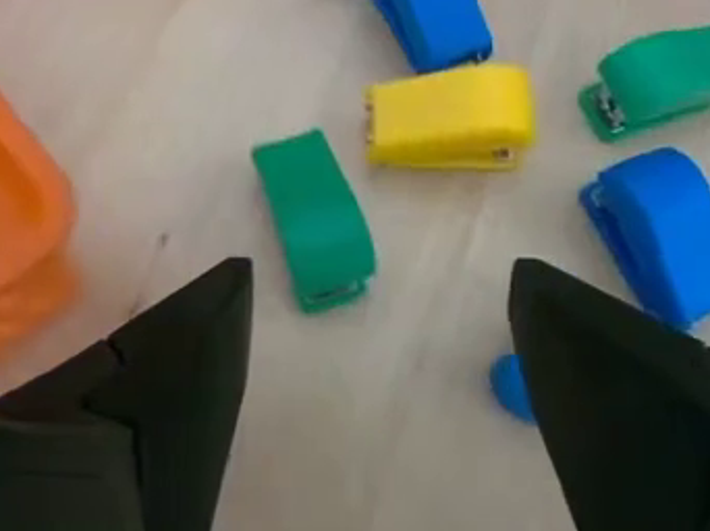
The physical length of the little staplers at x=449, y=119 comes to roughly 3.8 centimeters.
The span of the little staplers at x=449, y=119 from edge to edge is 2.5 centimeters.
